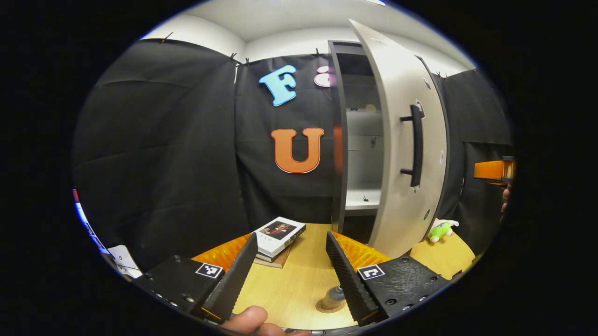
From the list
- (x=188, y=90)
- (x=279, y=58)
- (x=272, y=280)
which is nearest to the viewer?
(x=272, y=280)

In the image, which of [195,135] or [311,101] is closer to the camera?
[195,135]

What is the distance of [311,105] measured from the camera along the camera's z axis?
805 mm

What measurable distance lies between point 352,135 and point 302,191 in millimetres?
451

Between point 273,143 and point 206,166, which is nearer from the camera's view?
point 206,166

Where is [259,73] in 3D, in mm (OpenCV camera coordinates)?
(-260, -773, 823)

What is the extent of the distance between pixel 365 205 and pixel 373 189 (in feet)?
0.624

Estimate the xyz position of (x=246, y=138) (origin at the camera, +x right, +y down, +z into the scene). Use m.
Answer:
(-0.315, -0.222, 0.879)

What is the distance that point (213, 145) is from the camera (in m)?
0.722

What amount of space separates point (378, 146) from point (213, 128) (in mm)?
849

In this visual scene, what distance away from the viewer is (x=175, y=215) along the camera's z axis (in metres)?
0.523

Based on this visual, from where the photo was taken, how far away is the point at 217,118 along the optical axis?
723 mm

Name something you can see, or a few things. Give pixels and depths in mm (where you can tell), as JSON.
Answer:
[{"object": "inner shelf", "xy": [360, 199], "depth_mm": 425}, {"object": "cabinet door", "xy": [402, 140]}, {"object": "round cork coaster", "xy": [327, 306]}]

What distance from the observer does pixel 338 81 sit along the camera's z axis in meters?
0.323

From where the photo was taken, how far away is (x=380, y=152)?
0.592 metres

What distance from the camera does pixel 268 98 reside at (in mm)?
848

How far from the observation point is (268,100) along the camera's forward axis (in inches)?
33.47

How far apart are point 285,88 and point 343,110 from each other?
0.665 metres
